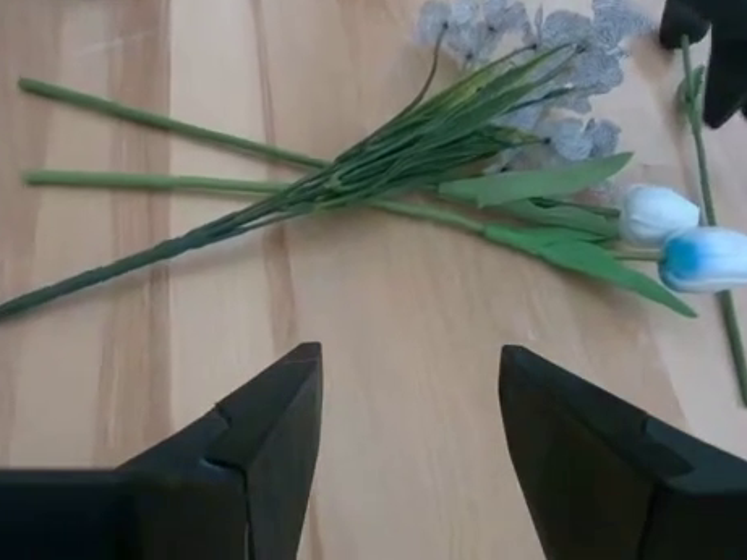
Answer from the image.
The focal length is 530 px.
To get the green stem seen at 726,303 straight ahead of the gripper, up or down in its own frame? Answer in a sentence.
To aim directly at the green stem seen at 726,303, the end effector must shift, in its own frame, down.

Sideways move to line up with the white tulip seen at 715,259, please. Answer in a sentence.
The lateral move that lines the hand up with the white tulip seen at 715,259 is 15.1 cm right.

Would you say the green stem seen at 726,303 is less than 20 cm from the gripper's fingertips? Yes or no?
no

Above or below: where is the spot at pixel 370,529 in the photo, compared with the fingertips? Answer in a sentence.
The spot at pixel 370,529 appears below the fingertips in the photo.

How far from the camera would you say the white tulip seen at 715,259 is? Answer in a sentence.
The image puts the white tulip seen at 715,259 at a depth of 23.9 cm.

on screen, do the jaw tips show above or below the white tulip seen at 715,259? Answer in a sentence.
In the 2D image, the jaw tips are below the white tulip seen at 715,259.

